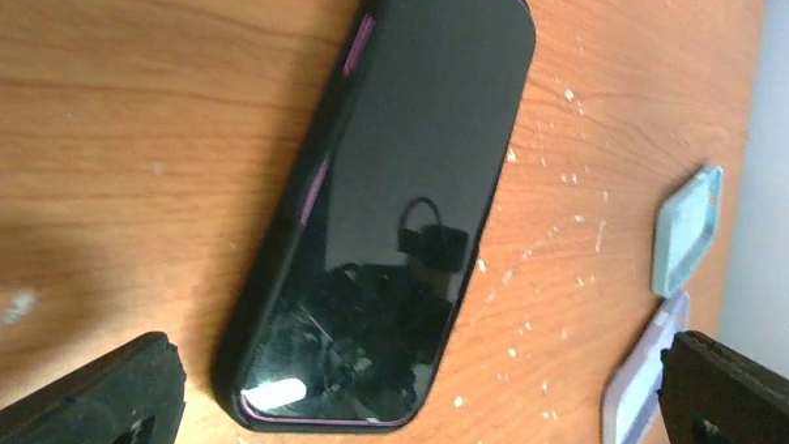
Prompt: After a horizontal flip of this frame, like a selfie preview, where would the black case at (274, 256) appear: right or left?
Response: right

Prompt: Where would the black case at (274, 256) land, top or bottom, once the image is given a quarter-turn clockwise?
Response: top

